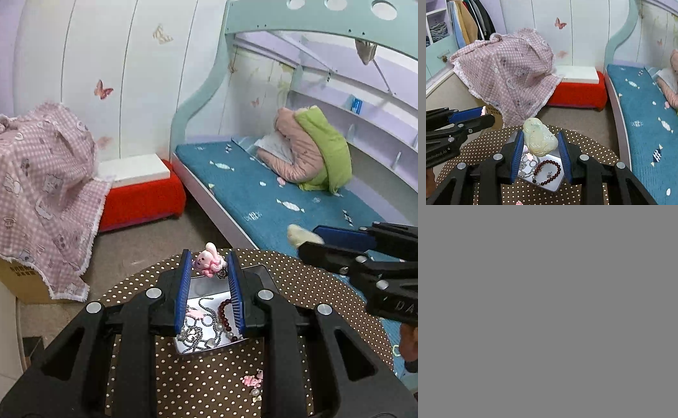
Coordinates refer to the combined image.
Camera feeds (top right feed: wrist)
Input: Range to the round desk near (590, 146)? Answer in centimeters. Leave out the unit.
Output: 30.0
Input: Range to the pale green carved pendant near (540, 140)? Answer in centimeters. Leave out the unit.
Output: 11.7
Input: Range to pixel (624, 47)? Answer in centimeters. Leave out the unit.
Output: 110.3
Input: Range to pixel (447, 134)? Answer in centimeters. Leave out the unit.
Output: 9.0
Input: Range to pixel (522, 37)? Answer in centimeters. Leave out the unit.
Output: 93.8
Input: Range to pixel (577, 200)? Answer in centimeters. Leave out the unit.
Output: 19.9
